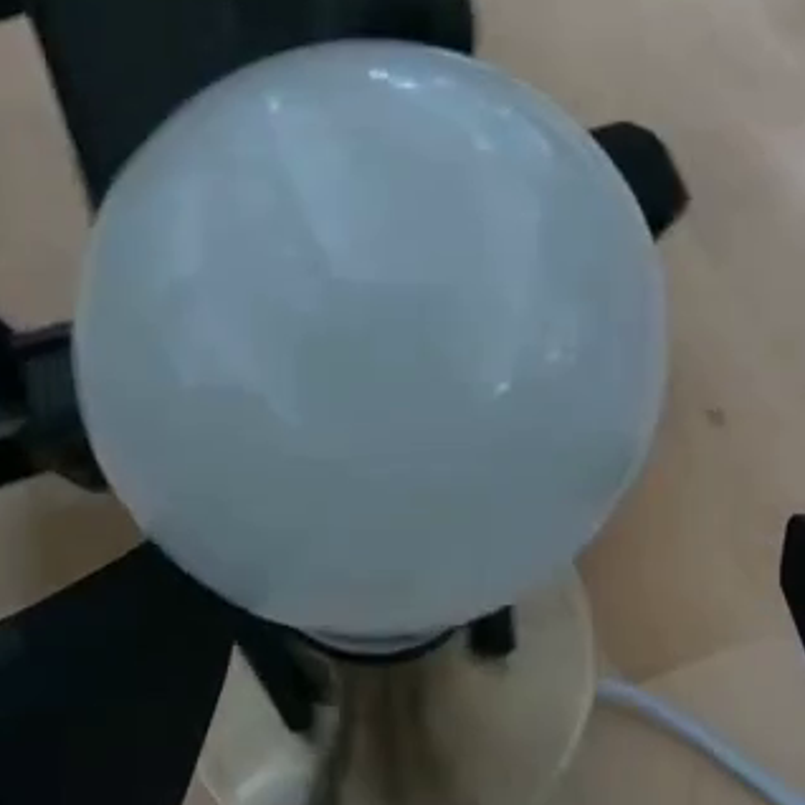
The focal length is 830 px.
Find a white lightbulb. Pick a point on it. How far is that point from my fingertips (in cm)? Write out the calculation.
Where the fingertips would meet: pixel (513, 537), depth ≈ 10.9 cm
White lightbulb: pixel (370, 337), depth ≈ 7.2 cm
Forward = object depth - fingertip depth = 7.2 - 10.9 = -3.7 cm
Right of the fingertips ≈ -1.6 cm
Down from the fingertips ≈ -2.4 cm
Distance = sqrt(forward^2 + right^2 + down^2) = sqrt((-3.7)^2 + (-1.6)^2 + (-2.4)^2) = 4.7 cm
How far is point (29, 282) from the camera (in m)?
0.260
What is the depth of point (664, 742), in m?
0.190
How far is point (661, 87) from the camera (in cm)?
30.4
